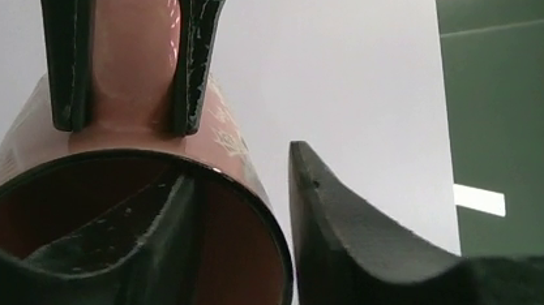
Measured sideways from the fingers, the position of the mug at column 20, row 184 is 46 mm to the left.
